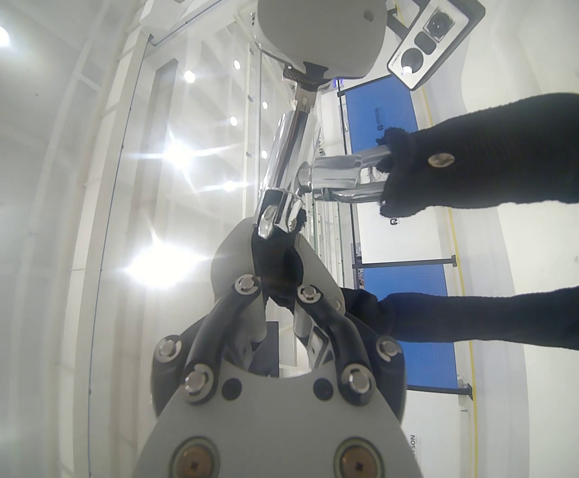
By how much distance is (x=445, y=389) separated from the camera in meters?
2.332

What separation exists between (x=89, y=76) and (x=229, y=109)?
270.4cm

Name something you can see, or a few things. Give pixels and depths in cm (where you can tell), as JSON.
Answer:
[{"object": "black-sleeved cable", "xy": [475, 155]}, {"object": "chrome lock", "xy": [289, 149], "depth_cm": 10.6}, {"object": "key", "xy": [303, 98], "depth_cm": 10.3}]

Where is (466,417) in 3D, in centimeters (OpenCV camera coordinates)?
(209.5, 200.8, 220.6)

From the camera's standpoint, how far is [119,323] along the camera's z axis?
3.570m

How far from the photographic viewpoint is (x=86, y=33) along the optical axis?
140.25 inches

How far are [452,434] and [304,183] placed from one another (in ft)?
11.930

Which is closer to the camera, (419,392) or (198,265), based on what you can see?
(419,392)

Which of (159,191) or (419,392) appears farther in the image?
(159,191)

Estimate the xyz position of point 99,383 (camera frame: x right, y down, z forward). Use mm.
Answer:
(-2902, 2297, 3218)

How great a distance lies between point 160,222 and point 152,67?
134.05 inches

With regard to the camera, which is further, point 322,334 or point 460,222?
point 460,222

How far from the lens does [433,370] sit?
2.410 metres

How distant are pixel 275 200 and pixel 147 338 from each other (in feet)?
15.614

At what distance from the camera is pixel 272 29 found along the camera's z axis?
0.275ft

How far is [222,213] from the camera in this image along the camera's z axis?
4249 mm

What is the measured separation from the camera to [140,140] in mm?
4132

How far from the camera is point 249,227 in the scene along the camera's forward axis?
12.1cm
